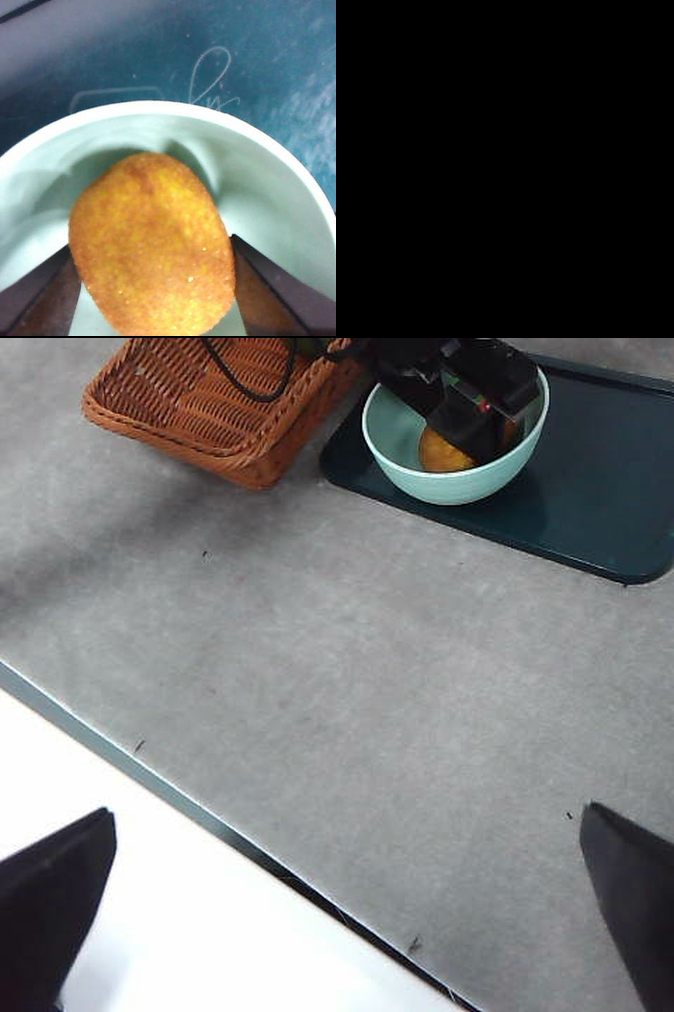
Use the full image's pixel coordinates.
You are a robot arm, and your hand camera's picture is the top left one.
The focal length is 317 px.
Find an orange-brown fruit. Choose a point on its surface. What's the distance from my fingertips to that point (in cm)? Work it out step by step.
Where the fingertips would meet: at (160, 245), depth ≈ 12.3 cm
Orange-brown fruit: at (152, 245), depth ≈ 9.7 cm
Forward = object depth − fingertip depth = 9.7 − 12.3 = -2.6 cm
Right of the fingertips ≈ -0.3 cm
Down from the fingertips ≈ -0.6 cm
Total distance = √(forward² + right² + down²) = √((-2.6)² + (-0.3)² + (-0.6)²) = 2.7 cm
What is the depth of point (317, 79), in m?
0.144
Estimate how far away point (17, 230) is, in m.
0.113
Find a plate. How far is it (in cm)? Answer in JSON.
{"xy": [265, 203], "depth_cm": 11.0}
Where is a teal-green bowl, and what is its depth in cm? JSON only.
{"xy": [278, 182], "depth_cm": 9.8}
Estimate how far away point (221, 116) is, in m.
0.088
